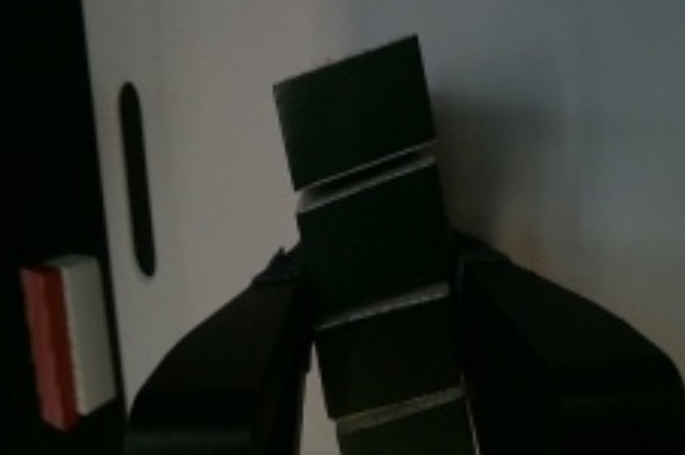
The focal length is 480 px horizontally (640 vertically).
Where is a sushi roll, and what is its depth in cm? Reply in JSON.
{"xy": [359, 131], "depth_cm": 11.3}
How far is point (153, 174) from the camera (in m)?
0.254
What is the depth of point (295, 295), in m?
0.106
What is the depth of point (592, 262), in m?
0.145
